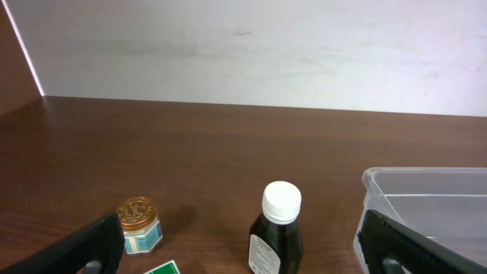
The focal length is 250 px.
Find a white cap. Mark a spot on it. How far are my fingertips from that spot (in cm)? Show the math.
Where the fingertips would meet: at (242, 225), depth ≈ 9.5 cm
White cap: at (281, 201), depth ≈ 18.5 cm
Ahead = object depth - fingertip depth = 18.5 - 9.5 = 9.0 cm
Right of the fingertips ≈ 2.9 cm
Down from the fingertips ≈ 1.4 cm
Distance = sqrt(ahead^2 + right^2 + down^2) = sqrt(9.0^2 + 2.9^2 + 1.4^2) = 9.6 cm
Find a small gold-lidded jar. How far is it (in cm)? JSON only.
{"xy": [140, 225], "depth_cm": 24.1}
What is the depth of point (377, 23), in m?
0.528
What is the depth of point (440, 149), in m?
0.473
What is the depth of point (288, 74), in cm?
59.3
